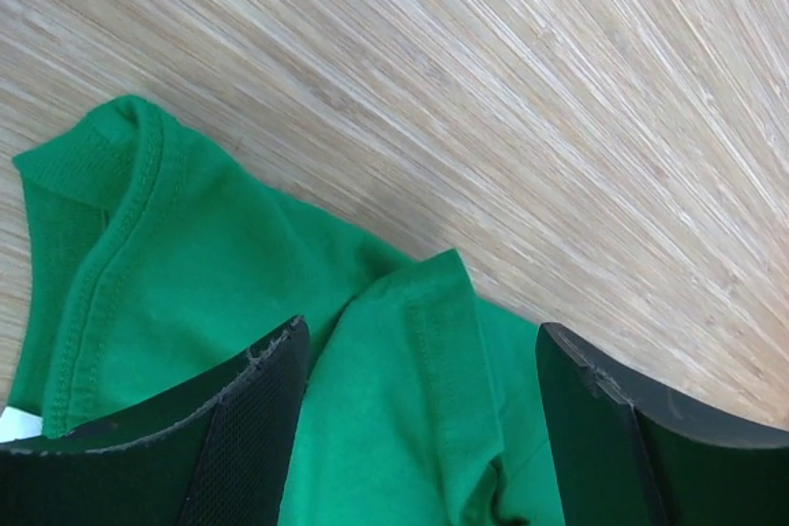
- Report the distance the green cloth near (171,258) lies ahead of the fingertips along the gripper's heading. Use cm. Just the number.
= 1.6
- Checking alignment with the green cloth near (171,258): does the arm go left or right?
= left
